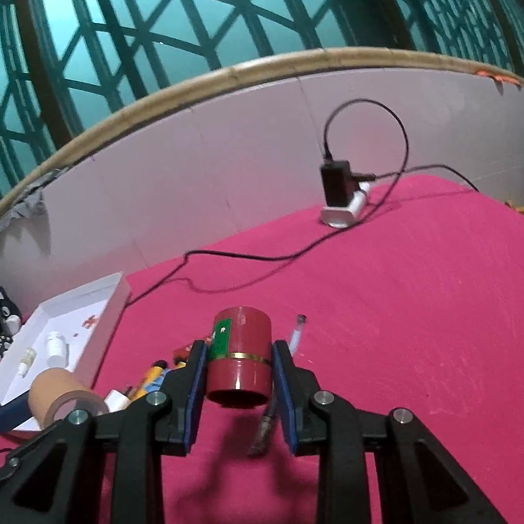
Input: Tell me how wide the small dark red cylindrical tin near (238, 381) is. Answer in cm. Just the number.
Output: 2.6
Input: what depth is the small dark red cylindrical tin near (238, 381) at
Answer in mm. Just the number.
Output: 100
